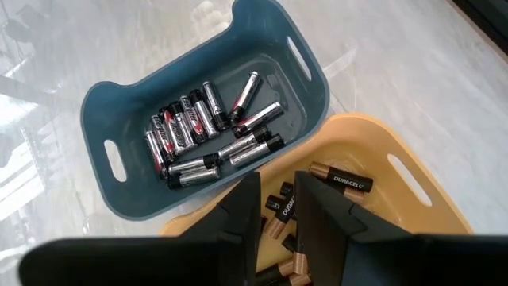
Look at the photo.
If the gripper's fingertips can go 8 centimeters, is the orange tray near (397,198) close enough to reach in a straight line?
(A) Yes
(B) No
B
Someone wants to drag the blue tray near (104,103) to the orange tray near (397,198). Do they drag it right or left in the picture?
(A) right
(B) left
A
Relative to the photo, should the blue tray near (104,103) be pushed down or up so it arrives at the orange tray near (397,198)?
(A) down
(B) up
A
